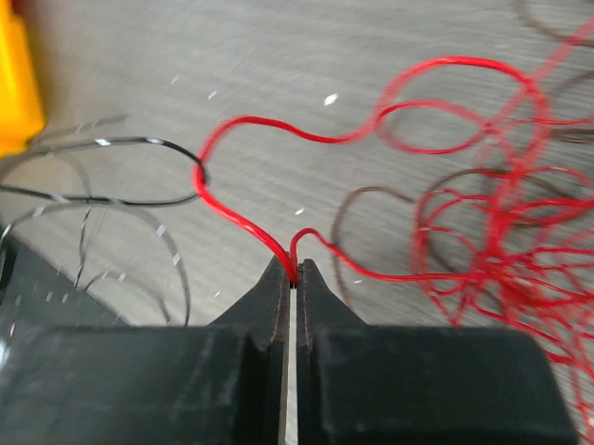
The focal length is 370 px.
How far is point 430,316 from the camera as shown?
6.97 inches

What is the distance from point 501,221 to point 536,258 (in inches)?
0.82

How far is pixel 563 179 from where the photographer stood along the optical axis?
5.95 inches

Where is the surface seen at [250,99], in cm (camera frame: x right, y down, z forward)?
(-2.8, -7.3, 22.0)

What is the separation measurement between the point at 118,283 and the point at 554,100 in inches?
11.30

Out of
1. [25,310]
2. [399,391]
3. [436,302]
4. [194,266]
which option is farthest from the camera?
[25,310]

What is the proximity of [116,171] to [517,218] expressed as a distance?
25.9 centimetres

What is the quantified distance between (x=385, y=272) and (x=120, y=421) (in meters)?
0.168

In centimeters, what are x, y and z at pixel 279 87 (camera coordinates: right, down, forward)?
(-1.0, -7.7, 21.1)

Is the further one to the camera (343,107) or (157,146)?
(157,146)

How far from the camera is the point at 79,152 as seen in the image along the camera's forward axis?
295 mm

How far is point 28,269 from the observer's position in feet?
1.089

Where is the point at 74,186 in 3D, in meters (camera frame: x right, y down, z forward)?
(-0.178, -0.029, 0.299)

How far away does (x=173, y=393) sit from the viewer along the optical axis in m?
0.032

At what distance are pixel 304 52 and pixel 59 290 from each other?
0.274 m

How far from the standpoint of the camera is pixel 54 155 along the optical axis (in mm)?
310

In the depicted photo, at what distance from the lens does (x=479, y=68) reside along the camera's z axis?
0.539 feet

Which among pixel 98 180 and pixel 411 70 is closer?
pixel 411 70

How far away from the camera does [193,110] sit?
24.1 centimetres

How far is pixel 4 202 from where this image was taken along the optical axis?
34.8 cm

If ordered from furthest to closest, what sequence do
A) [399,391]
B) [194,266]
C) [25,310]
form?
1. [25,310]
2. [194,266]
3. [399,391]

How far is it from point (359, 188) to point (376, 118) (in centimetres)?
3.6

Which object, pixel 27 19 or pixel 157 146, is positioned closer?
pixel 157 146
